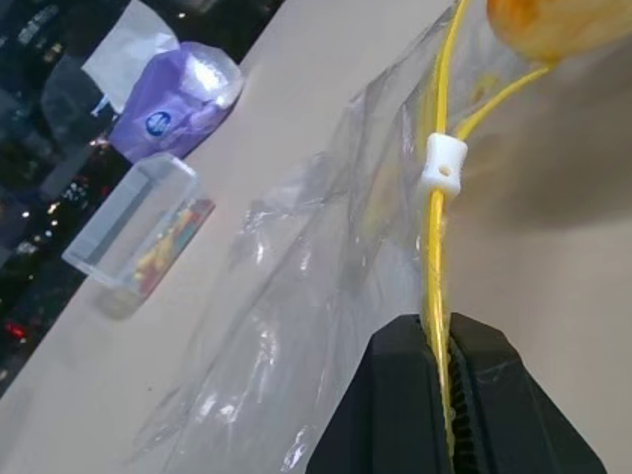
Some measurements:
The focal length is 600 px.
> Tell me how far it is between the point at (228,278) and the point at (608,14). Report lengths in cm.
22.8cm
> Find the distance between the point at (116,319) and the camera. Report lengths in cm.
44.5cm
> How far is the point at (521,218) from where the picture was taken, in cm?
17.4cm
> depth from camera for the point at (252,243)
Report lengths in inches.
12.5in
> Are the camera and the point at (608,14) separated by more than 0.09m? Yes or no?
yes
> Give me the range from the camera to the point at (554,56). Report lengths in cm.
13.9cm
